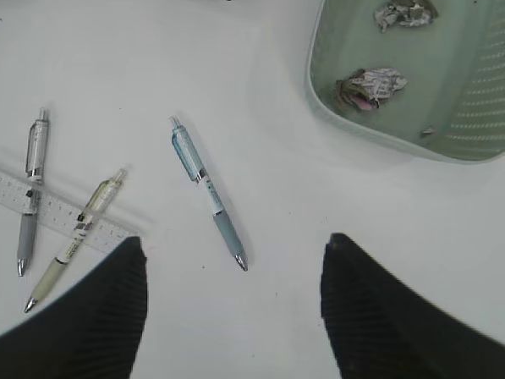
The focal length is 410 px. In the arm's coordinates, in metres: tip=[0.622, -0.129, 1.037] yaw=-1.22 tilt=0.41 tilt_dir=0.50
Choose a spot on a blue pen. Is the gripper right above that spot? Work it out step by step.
Blue pen: pixel (209, 193)
Where the gripper would land: (244, 182)
Offset right in the picture ≈ -0.031 m
Offset up in the picture ≈ -0.009 m
Picture right, in the arm's axes = (cos(yaw), sin(yaw)) = (cos(-1.22), sin(-1.22)) = (0.344, -0.939)
Picture up, in the arm's axes = (-sin(yaw), cos(yaw)) = (0.939, 0.344)
Move = offset right × picture right + offset up × picture up = -0.031 × (0.344, -0.939) + (-0.009) × (0.939, 0.344) = (-0.019, 0.026) m
New position = tip + move = (0.622, -0.129) + (-0.019, 0.026) = (0.603, -0.103) m
Length of the move = √((-0.019)² + 0.026²) = 0.032 m
Lined up (within 0.02 m)? 0.032 ≥ 0.02, so no
